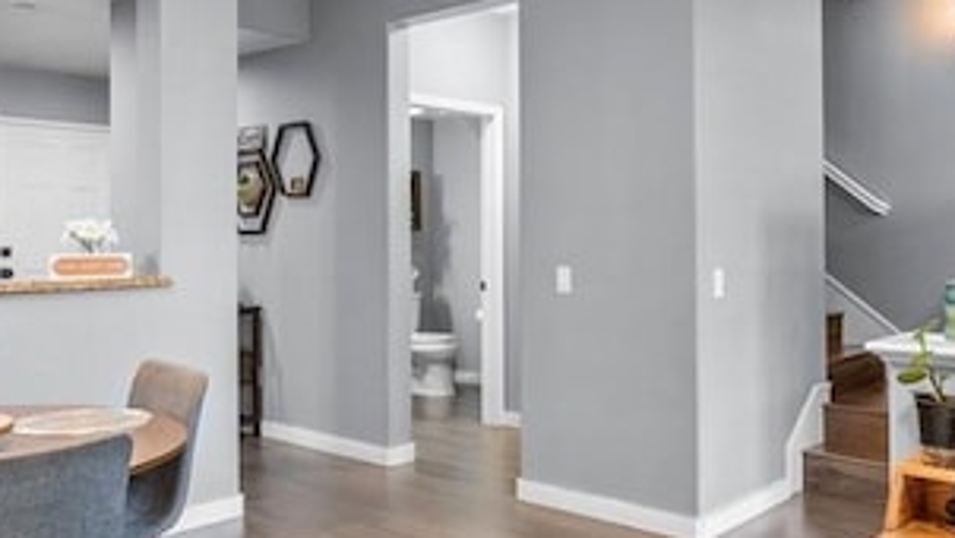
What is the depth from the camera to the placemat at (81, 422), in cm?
242.0
